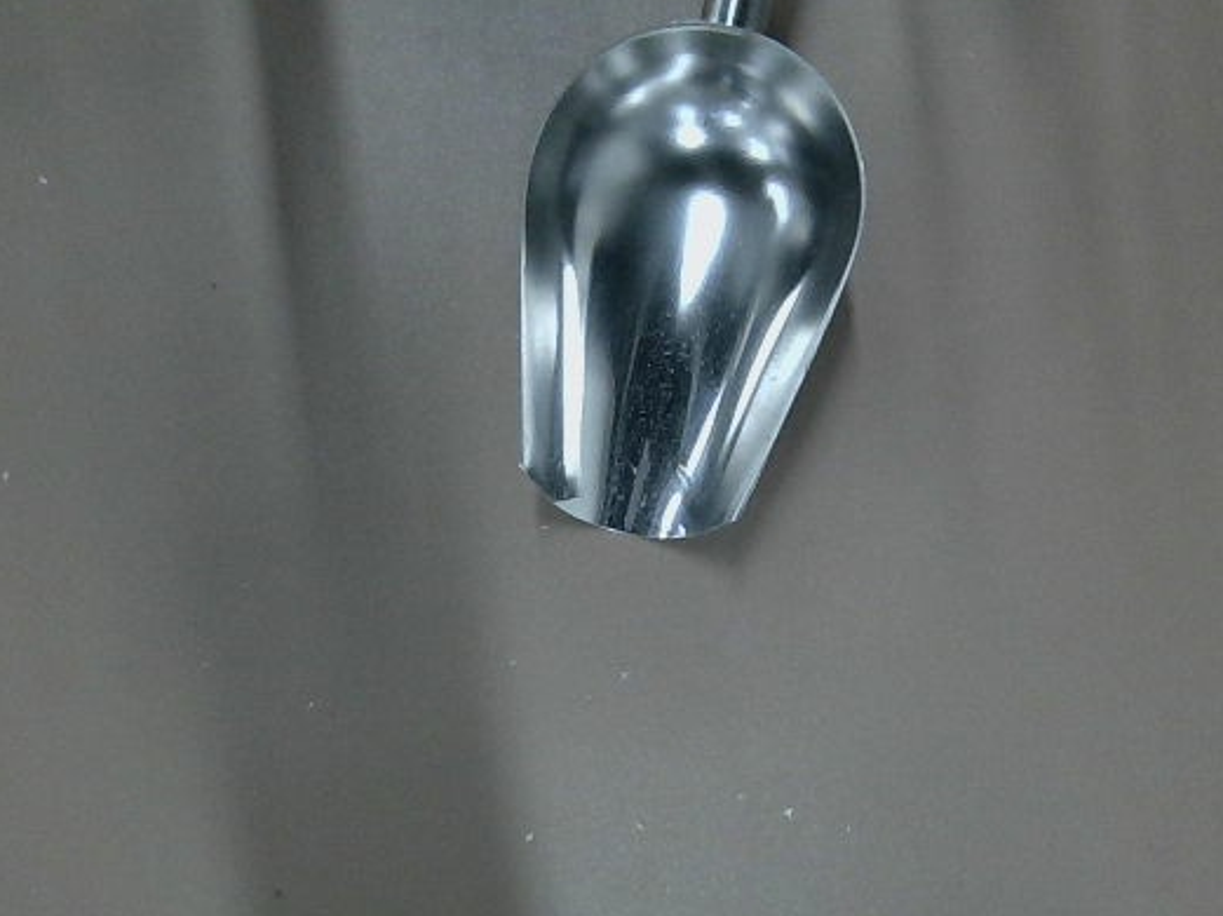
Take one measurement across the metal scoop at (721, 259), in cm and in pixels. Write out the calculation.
Real size ≈ 9.9 cm
Endpoints: (521, 250), (854, 265)
Apparent size = √((854 − 521)² + (265 − 250)²) = 333 px
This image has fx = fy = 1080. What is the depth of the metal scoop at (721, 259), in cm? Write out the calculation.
Distance from the camera = focal length × real size ÷ apparent size = 1080 × 9.9 ÷ 333 = 32.1 cm
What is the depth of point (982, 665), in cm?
35.2
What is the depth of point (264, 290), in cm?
35.1
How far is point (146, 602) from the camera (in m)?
0.352
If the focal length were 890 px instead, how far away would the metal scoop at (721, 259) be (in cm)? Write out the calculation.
Distance from the camera = focal length × real size ÷ apparent size = 890 × 9.9 ÷ 333 = 26.5 cm
